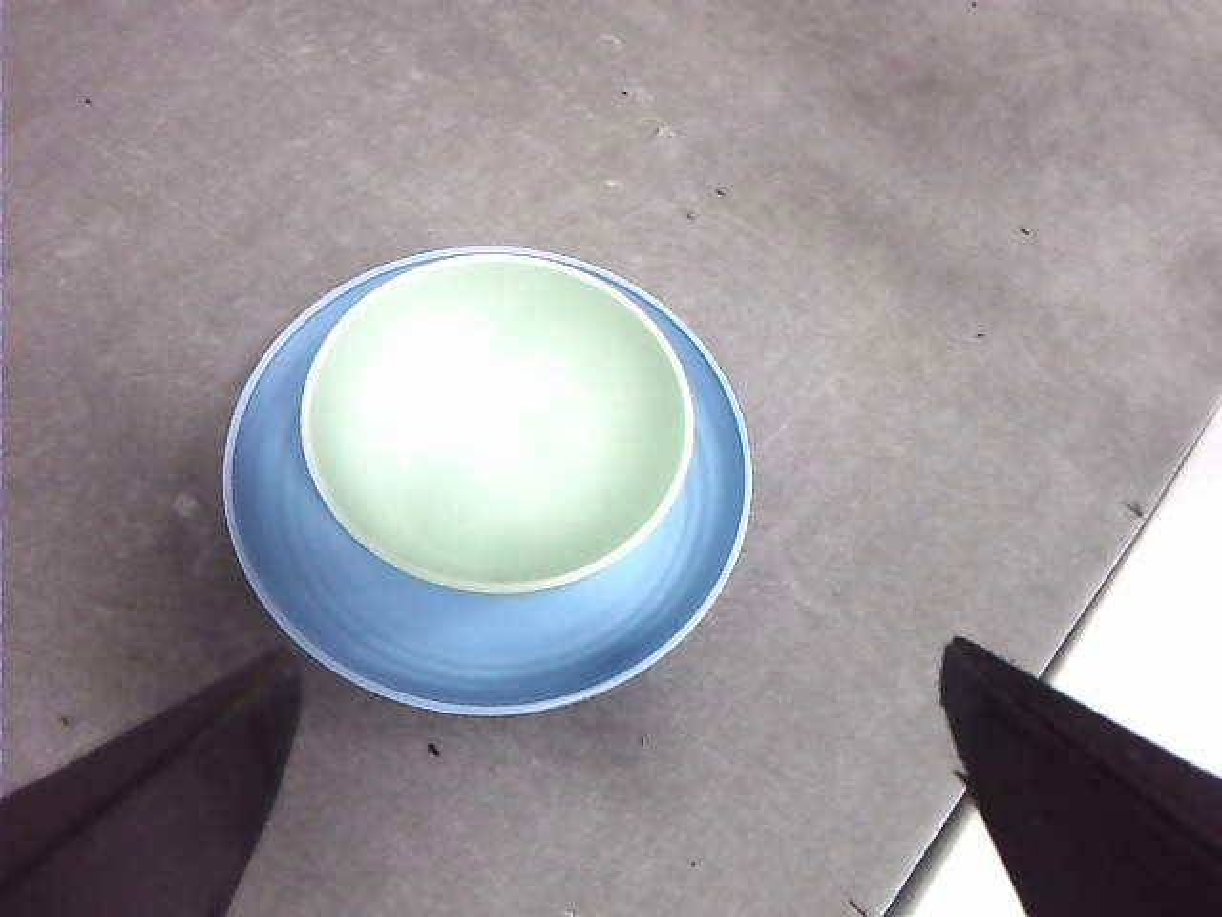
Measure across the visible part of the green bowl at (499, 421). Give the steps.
Actual size ~ 13.5 cm
Edges: (300, 423), (692, 423)
Apparent size = 692 - 300 = 392 px
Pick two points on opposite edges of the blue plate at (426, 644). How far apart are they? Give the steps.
Actual size ~ 19.0 cm
Edges: (224, 481), (749, 481)
Apparent size = 749 - 224 = 525 px
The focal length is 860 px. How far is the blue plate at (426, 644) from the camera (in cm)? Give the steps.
Depth = focal length * actual size / apparent size = 860 * 19.0 / 525 = 31.1 cm
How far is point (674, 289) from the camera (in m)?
0.415
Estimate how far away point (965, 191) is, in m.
0.472
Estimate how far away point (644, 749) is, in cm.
32.2
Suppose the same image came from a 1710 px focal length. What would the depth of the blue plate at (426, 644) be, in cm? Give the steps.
Depth = focal length * actual size / apparent size = 1710 * 19.0 / 525 = 61.9 cm
